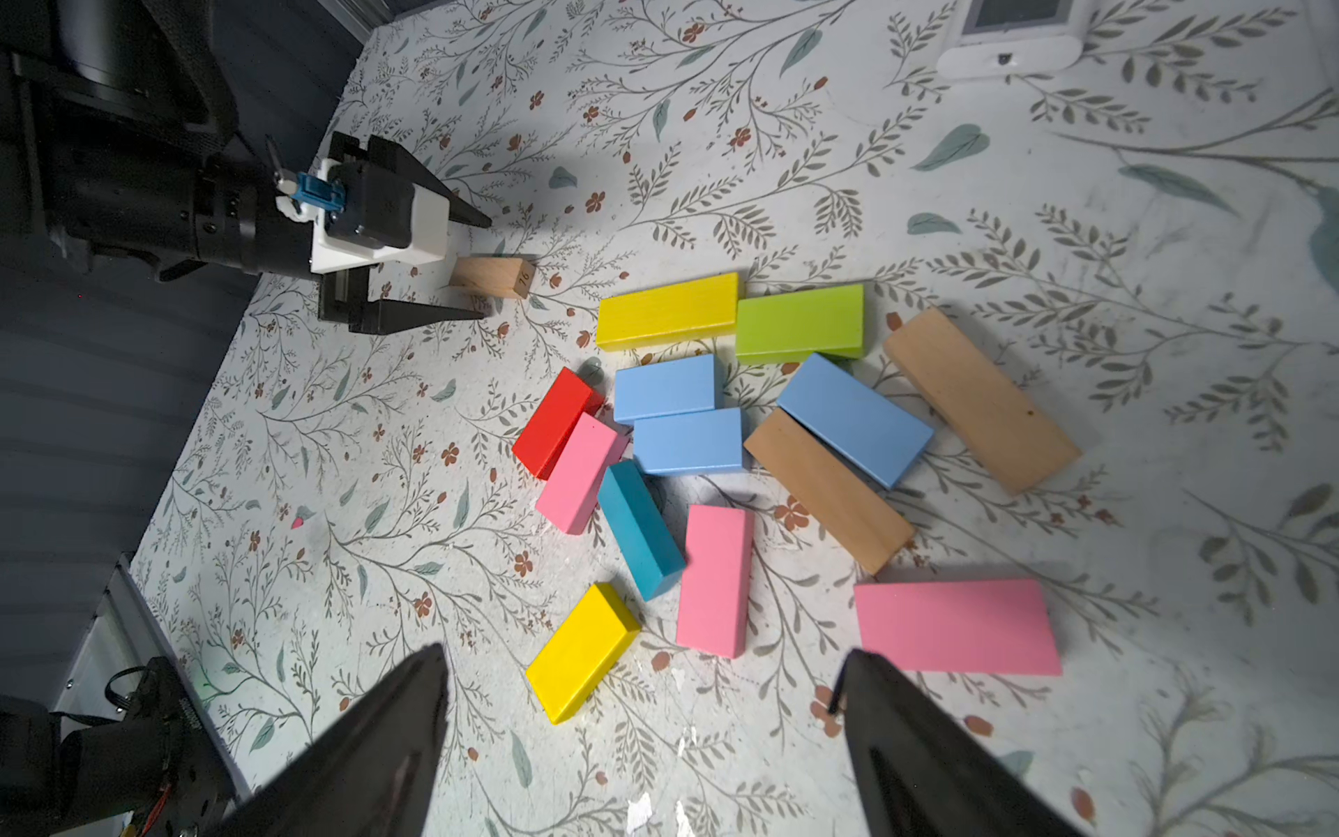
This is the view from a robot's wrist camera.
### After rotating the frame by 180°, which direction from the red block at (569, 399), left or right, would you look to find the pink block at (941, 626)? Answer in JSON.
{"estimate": "left"}

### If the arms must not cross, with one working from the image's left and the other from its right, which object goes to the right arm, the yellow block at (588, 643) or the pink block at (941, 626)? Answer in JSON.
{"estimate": "the pink block"}

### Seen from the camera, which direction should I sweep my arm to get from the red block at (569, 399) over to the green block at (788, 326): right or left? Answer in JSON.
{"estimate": "right"}

